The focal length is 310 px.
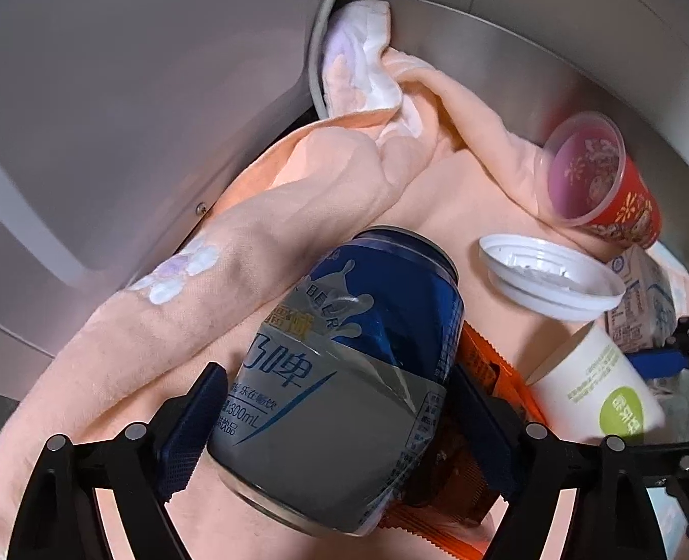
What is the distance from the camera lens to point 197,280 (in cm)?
11.8

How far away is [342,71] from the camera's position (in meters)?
0.196

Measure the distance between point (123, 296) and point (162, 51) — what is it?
0.326 feet

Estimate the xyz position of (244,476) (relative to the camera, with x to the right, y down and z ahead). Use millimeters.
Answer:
(-27, 54, 71)

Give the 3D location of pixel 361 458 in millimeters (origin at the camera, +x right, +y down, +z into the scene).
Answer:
(5, 50, 78)

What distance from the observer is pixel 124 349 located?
0.097 meters

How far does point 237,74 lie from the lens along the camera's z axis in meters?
0.127

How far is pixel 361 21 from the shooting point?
182 mm

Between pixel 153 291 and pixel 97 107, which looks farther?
pixel 153 291

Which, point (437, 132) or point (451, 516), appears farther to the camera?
point (437, 132)

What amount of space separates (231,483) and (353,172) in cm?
14.9

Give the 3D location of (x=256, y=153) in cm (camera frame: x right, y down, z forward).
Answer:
(-5.6, -8.1, 18.3)

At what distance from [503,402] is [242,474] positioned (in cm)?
8.0

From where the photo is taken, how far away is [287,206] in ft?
0.489

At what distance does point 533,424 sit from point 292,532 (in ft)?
0.358

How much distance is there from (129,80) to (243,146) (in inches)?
3.76

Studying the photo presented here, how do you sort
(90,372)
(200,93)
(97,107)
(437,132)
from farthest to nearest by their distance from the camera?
(437,132) → (200,93) → (90,372) → (97,107)

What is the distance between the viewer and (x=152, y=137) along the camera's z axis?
99 millimetres

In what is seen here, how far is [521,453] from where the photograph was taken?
0.208 feet

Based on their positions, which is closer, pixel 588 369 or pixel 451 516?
pixel 451 516

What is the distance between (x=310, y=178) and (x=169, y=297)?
0.097 meters

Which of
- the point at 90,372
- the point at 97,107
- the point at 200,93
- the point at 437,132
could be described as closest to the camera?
the point at 97,107

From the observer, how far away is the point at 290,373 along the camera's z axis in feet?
0.298
